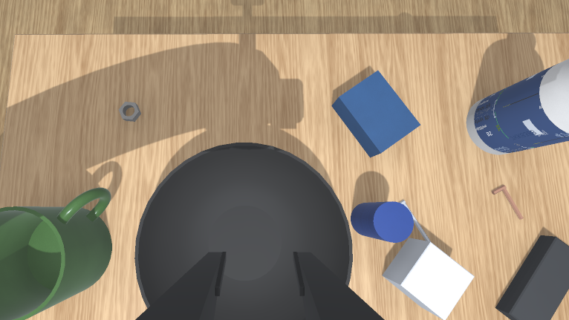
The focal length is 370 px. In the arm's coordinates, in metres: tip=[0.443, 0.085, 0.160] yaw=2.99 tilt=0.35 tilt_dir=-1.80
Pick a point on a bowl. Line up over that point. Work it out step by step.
Bowl: pixel (245, 223)
Where the gripper would land: (253, 228)
Offset right in the image ≈ -0.008 m
Offset up in the image ≈ 0.005 m
Image right, in the arm's axes = (cos(yaw), sin(yaw)) = (cos(2.99), sin(2.99)) = (-0.989, 0.151)
Image up, in the arm's axes = (-sin(yaw), cos(yaw)) = (-0.151, -0.989)
Move = offset right * image right + offset up * image up = -0.008 * (-0.989, 0.151) + 0.005 * (-0.151, -0.989) = (0.007, -0.006) m
New position = tip + move = (0.443, 0.085) + (0.007, -0.006) = (0.450, 0.079) m
Length of the move = sqrt(0.007^2 + (-0.006)^2) = 0.009 m
Lined up already (within 0.02 m)? 0.009 < 0.02, so yes
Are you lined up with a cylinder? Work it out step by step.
Cylinder: pixel (382, 220)
Where the gripper would land: (253, 228)
Offset right in the image ≈ 0.113 m
Offset up in the image ≈ 0.009 m
Image right, in the arm's axes = (cos(yaw), sin(yaw)) = (cos(2.99), sin(2.99)) = (-0.989, 0.151)
Image up, in the arm's axes = (-sin(yaw), cos(yaw)) = (-0.151, -0.989)
Move = offset right * image right + offset up * image up = 0.113 * (-0.989, 0.151) + 0.009 * (-0.151, -0.989) = (-0.113, 0.008) m
New position = tip + move = (0.443, 0.085) + (-0.113, 0.008) = (0.330, 0.093) m
Length of the move = sqrt((-0.113)^2 + 0.008^2) = 0.113 m
Lined up (within 0.02 m)? 0.113 >= 0.02, so no
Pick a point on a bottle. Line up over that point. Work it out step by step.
Bottle: pixel (524, 113)
Where the gripper would land: (253, 228)
Offset right in the image ≈ 0.242 m
Offset up in the image ≈ 0.104 m
Image right, in the arm's axes = (cos(yaw), sin(yaw)) = (cos(2.99), sin(2.99)) = (-0.989, 0.151)
Image up, in the arm's axes = (-sin(yaw), cos(yaw)) = (-0.151, -0.989)
Move = offset right * image right + offset up * image up = 0.242 * (-0.989, 0.151) + 0.104 * (-0.151, -0.989) = (-0.255, -0.066) m
New position = tip + move = (0.443, 0.085) + (-0.255, -0.066) = (0.188, 0.019) m
Length of the move = sqrt((-0.255)^2 + (-0.066)^2) = 0.263 m
Lined up already (within 0.02 m)? 0.263 >= 0.02, so no
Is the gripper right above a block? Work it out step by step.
Block: pixel (375, 114)
Where the gripper would land: (253, 228)
Offset right in the image ≈ 0.126 m
Offset up in the image ≈ 0.115 m
Image right, in the arm's axes = (cos(yaw), sin(yaw)) = (cos(2.99), sin(2.99)) = (-0.989, 0.151)
Image up, in the arm's axes = (-sin(yaw), cos(yaw)) = (-0.151, -0.989)
Move = offset right * image right + offset up * image up = 0.126 * (-0.989, 0.151) + 0.115 * (-0.151, -0.989) = (-0.142, -0.095) m
New position = tip + move = (0.443, 0.085) + (-0.142, -0.095) = (0.301, -0.010) m
Length of the move = sqrt((-0.142)^2 + (-0.095)^2) = 0.171 m
Lined up (within 0.02 m)? 0.171 >= 0.02, so no
